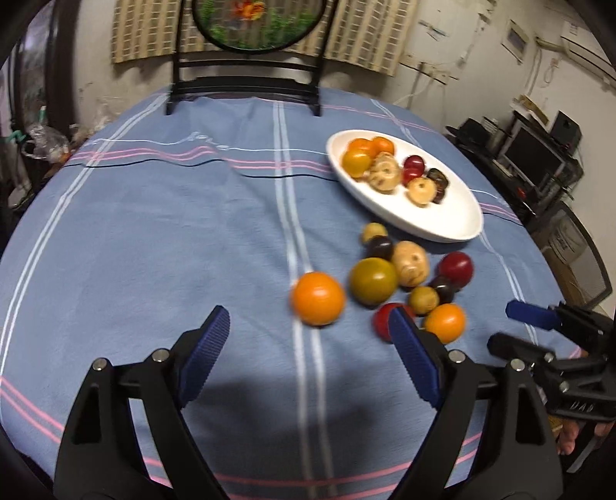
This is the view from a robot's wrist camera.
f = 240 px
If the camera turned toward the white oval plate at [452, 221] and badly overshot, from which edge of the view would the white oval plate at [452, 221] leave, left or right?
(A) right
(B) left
B
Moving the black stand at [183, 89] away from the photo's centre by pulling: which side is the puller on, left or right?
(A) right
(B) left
B
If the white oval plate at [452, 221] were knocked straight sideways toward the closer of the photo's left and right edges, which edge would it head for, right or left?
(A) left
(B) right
B
